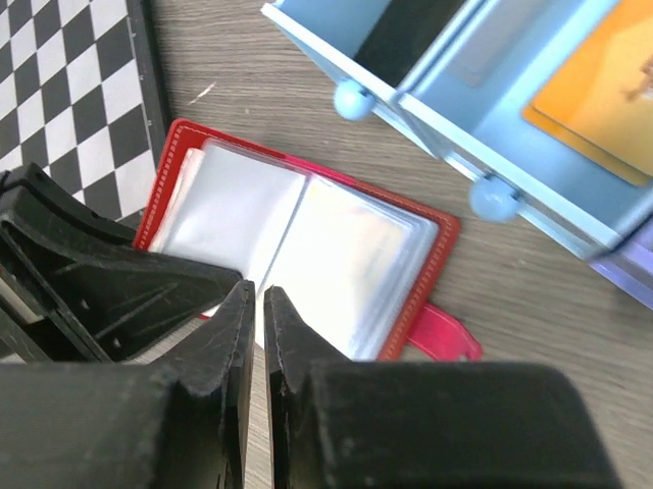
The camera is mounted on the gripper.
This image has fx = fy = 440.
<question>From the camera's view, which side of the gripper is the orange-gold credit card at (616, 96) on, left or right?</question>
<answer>right</answer>
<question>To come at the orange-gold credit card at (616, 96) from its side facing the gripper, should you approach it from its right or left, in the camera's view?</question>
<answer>left</answer>
